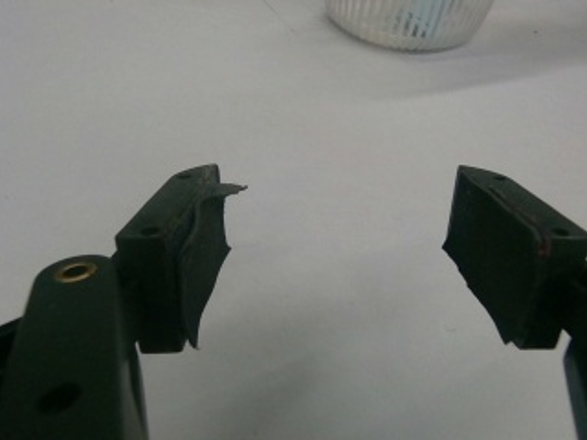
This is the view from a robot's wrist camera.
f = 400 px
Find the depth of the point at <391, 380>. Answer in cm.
13.3 cm from the camera.
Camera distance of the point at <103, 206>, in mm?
The camera is 172 mm from the point at <103, 206>.
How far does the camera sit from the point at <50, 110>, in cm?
About 21.0 cm from the camera.
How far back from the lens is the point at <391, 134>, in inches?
The depth is 8.7 in.
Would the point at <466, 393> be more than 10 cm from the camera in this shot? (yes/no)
yes
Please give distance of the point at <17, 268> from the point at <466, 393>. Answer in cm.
Roughly 16.6 cm.
